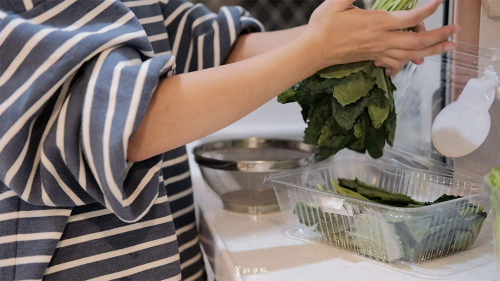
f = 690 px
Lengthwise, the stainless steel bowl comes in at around 17.0 centimeters.
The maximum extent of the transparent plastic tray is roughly 28.3 centimeters.
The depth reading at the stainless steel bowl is 103.1 centimeters.
